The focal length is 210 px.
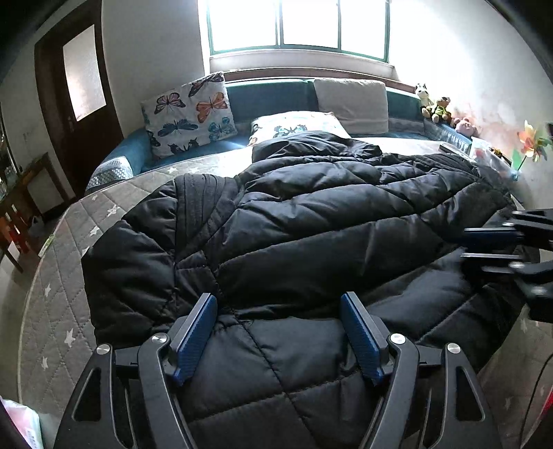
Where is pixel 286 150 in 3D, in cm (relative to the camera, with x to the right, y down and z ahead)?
(1.2, -11.2, 25.0)

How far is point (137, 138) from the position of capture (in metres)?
1.167

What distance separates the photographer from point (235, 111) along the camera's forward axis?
57.23 inches

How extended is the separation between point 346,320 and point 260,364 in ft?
0.179

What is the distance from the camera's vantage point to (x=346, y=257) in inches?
5.61

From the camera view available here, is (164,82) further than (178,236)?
Yes

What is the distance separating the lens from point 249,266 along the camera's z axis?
0.136m

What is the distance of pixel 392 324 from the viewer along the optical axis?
11.5cm

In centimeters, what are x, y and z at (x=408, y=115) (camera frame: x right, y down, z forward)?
(138.4, -130.7, 164.7)

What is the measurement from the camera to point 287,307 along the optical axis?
0.129m

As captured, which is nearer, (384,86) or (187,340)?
(187,340)

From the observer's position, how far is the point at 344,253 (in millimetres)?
144

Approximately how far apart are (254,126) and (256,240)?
1483mm

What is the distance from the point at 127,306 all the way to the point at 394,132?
230.3cm

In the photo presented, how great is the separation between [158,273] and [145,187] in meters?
0.343

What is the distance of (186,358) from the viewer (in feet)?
0.243

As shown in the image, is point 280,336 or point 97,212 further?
point 97,212

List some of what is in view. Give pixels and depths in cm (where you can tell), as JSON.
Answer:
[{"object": "butterfly cushion", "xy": [190, 117], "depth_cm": 132.0}, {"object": "grey star-quilted mattress", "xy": [59, 303]}]
